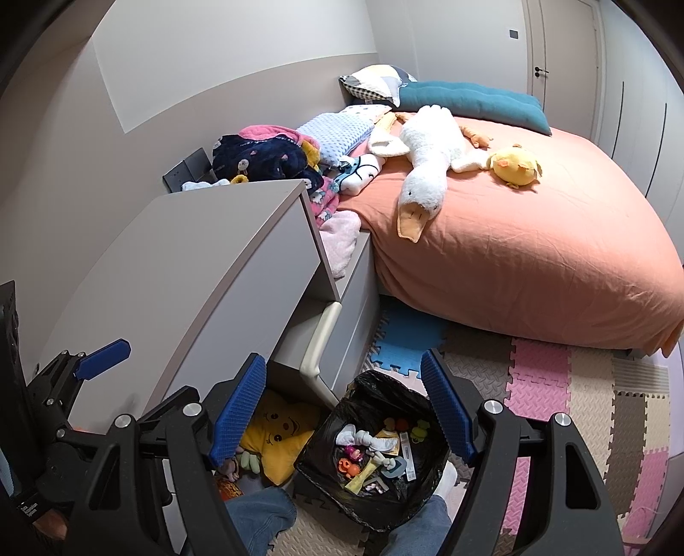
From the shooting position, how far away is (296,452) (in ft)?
2.334

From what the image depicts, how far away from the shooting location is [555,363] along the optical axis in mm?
764

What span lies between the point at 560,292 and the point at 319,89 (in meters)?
1.508

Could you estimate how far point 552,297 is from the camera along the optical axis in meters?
0.656

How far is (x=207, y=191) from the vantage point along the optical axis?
468 millimetres

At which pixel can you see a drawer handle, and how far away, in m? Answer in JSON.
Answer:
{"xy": [319, 342], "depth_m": 0.571}

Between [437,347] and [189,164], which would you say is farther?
[437,347]

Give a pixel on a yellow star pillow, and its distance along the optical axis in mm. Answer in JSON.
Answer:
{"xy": [278, 432], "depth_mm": 747}

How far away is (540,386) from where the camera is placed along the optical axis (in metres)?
0.731

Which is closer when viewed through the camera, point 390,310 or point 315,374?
point 315,374

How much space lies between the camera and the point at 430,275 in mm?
804

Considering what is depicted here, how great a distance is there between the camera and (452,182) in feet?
2.681

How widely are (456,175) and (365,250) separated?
1.548 feet

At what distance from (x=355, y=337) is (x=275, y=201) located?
1.818 ft

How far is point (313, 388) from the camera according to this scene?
1.952ft

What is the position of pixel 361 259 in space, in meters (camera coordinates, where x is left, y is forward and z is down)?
(-0.053, 0.754, -0.082)

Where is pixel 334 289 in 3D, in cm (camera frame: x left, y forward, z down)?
(1.9, 60.4, 0.3)

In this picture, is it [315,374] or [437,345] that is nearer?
[315,374]

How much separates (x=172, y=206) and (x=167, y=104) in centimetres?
37.1
